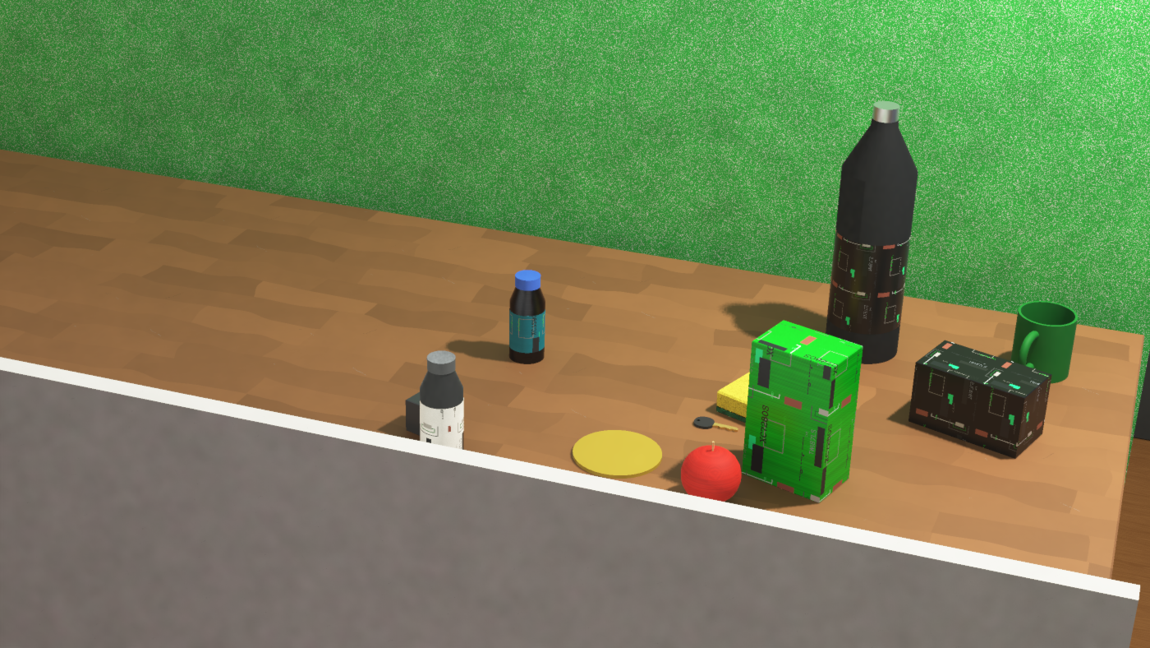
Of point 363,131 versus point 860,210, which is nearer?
point 860,210

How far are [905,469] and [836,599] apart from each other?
1.938 ft

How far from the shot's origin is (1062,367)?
2128 millimetres

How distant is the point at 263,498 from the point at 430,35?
108.2 cm

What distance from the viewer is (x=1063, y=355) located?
6.954 feet

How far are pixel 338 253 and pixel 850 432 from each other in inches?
32.50

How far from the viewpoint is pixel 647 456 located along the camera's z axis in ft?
6.389

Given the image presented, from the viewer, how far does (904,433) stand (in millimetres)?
2015

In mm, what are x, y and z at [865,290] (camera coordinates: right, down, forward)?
(341, -39, 2122)

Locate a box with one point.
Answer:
(801, 409)

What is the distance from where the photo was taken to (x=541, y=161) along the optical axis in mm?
2483

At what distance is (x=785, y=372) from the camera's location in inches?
72.66

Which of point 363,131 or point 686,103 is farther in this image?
point 363,131

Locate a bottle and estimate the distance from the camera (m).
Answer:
(441, 402), 1.887 m

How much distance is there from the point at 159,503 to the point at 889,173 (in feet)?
3.061

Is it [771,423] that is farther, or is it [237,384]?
[237,384]

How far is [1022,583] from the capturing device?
1319 millimetres

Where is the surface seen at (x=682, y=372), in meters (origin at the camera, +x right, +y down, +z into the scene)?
(0.127, 0.057, 2.134)

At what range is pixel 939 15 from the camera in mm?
2219
